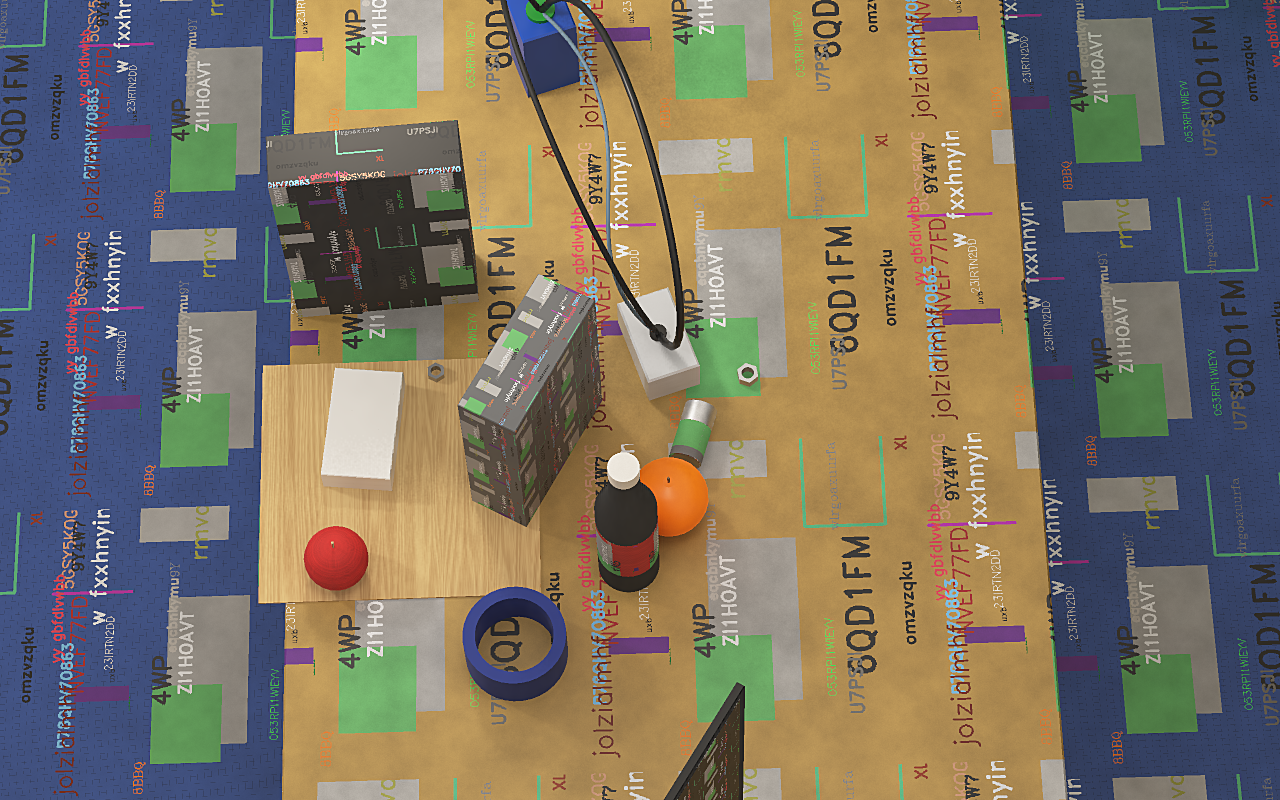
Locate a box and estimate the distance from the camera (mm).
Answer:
(363,429), 3551 mm

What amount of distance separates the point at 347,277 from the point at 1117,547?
1.29m

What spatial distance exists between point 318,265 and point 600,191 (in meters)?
0.33

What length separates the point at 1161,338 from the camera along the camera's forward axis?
458.1cm

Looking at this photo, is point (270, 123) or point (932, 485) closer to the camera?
point (932, 485)

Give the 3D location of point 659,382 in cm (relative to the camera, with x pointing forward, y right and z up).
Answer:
(356.2, 1.9, 1.7)

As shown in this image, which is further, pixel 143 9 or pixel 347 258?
pixel 143 9

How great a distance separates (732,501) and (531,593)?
232mm

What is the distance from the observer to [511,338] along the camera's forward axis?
3375 millimetres

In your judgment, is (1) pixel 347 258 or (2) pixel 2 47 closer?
(1) pixel 347 258

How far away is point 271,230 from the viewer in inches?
184.00

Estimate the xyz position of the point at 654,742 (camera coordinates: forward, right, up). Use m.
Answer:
(3.437, 0.014, -0.329)

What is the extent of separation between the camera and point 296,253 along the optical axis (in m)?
3.52

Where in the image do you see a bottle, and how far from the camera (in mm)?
(626, 527), 3371 mm

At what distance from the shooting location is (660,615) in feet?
11.46

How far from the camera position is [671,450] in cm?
354.3

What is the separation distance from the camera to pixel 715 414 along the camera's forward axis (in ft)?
11.69

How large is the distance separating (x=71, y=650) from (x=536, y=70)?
114.1cm

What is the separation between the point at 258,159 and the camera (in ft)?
15.48
